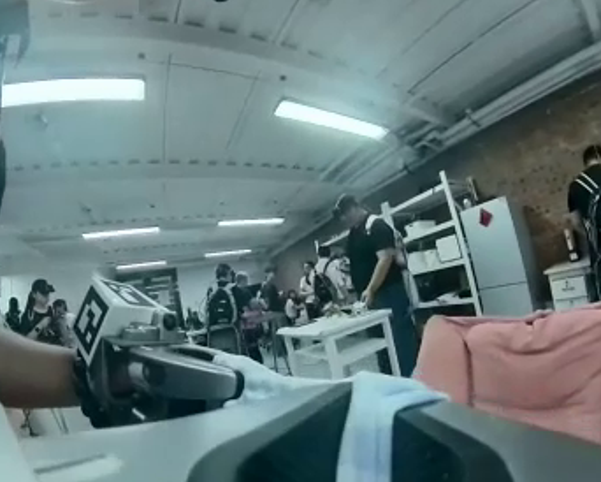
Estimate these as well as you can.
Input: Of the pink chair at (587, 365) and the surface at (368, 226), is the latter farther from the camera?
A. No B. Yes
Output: B.
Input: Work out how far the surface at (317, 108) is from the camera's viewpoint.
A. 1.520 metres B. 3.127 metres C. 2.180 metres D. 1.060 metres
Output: C.
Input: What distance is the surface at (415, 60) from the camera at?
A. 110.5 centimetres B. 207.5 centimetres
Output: B.
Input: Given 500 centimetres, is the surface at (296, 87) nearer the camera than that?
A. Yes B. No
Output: A.
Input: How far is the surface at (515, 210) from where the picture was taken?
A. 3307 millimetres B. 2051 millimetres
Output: B.
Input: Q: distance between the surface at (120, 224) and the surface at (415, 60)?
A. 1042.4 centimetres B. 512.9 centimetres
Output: B.
